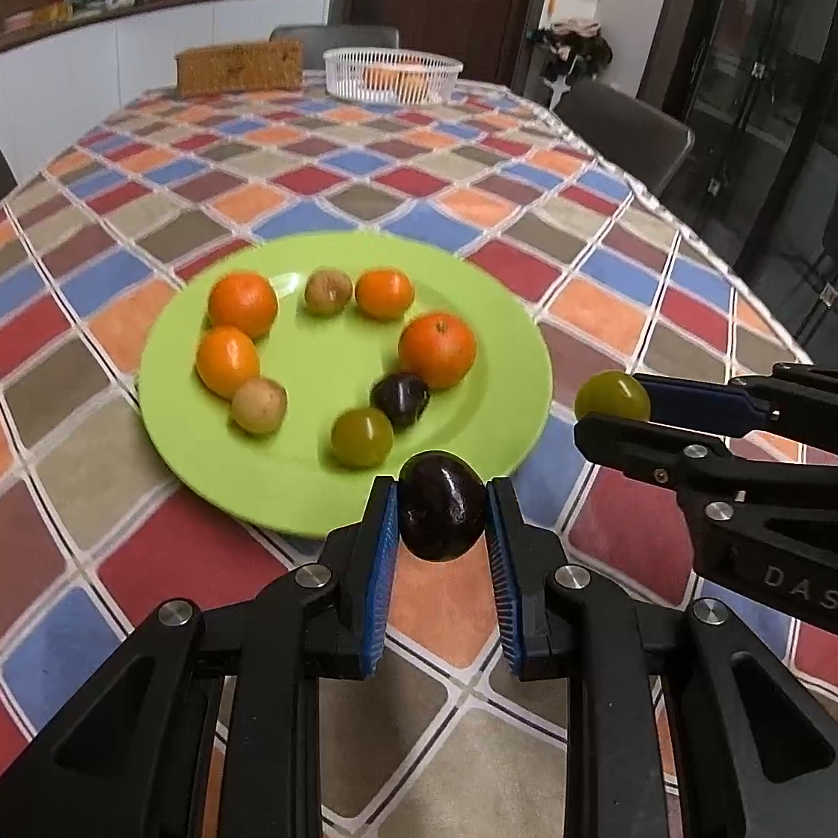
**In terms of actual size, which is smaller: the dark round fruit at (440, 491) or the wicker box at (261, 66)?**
the dark round fruit

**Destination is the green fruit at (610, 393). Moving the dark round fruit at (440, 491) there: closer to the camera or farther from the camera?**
farther

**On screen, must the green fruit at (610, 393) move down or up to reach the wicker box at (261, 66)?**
up

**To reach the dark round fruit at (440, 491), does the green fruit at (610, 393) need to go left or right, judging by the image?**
left

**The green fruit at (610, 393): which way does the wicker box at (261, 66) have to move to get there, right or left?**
right

